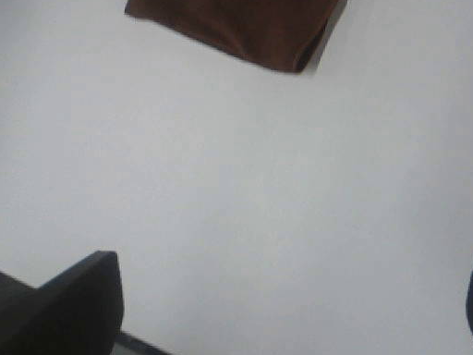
**Which way and how far, on each of its three axes, should the hand travel to reach the towel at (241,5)?**
left 0.035 m, up 0.058 m, forward 0.293 m

